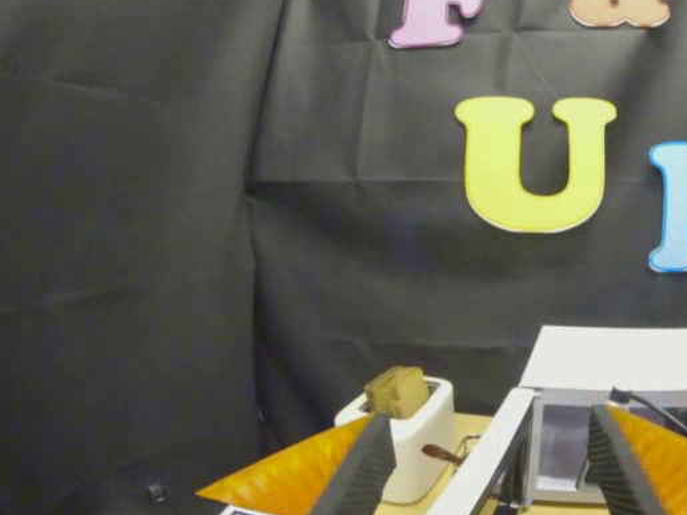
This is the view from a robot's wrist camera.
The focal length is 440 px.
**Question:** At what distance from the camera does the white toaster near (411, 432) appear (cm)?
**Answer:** approx. 55.3 cm

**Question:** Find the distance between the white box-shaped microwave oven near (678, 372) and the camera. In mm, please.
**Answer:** approx. 409 mm

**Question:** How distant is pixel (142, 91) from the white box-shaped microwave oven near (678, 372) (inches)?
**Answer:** approx. 42.2 in

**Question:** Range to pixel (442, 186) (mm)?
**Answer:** approx. 884 mm

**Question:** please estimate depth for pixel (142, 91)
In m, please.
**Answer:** approx. 0.747 m

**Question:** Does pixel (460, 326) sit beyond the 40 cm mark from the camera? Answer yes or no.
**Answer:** yes

